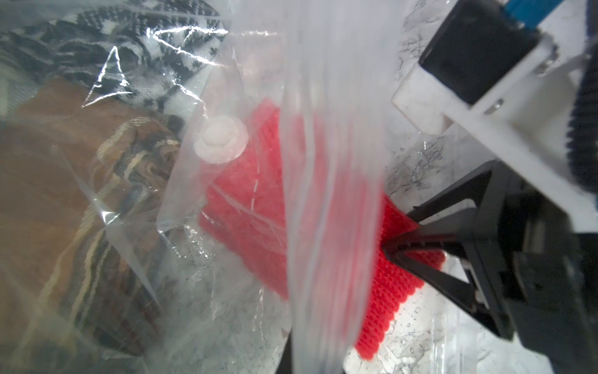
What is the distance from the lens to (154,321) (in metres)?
0.190

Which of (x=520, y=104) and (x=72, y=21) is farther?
(x=72, y=21)

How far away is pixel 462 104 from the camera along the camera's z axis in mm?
83

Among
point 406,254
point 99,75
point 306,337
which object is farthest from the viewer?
point 99,75

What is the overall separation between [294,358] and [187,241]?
0.183 metres

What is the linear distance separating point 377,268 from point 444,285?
1.75 inches

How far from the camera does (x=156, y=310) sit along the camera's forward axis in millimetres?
192

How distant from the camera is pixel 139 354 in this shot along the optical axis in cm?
18.3

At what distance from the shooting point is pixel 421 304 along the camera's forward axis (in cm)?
17.9

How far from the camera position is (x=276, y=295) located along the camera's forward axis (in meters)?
0.190

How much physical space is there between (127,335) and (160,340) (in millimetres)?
31

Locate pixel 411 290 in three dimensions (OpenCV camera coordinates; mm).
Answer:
(79, 70, 155)

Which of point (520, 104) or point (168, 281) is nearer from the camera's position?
point (520, 104)

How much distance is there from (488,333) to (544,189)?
0.523 ft

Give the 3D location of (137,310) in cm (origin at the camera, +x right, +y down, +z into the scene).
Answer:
(-15.5, 10.5, 19.2)

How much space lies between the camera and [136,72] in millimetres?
194

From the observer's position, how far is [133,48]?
19.1 cm
